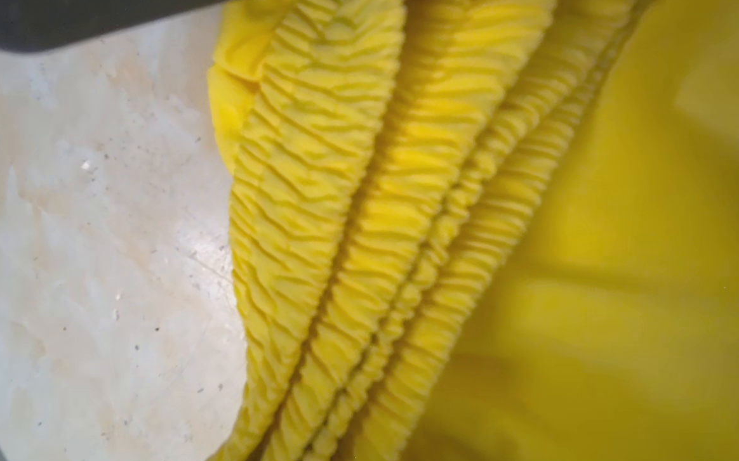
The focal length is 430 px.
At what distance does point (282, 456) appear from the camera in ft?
0.278

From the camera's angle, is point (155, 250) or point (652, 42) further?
point (155, 250)

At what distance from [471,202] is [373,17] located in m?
0.038

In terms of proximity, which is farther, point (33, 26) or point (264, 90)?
point (264, 90)

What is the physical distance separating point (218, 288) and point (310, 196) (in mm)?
65

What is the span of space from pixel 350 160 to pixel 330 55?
0.067 feet

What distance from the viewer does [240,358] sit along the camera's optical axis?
133 mm

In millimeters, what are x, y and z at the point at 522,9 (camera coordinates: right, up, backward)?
(27, 37, -86)

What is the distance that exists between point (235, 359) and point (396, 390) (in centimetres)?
6.6

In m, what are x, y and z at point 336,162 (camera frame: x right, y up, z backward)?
(-0.007, 0.012, -0.085)

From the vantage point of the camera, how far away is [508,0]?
87mm

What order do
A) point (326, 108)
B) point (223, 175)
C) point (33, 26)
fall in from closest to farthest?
1. point (33, 26)
2. point (326, 108)
3. point (223, 175)

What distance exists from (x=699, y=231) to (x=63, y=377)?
0.645 ft

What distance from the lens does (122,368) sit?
0.139m

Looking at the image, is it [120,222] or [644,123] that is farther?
[120,222]

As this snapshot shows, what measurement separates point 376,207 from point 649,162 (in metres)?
0.061

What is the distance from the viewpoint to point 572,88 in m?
0.098

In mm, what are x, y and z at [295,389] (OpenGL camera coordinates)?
(-16, -31, -87)

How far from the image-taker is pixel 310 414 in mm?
85

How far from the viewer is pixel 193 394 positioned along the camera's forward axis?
136 mm

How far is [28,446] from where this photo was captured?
0.148 metres

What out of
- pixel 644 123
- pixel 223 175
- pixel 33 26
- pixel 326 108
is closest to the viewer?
pixel 33 26

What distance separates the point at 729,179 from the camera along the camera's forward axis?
0.339 feet
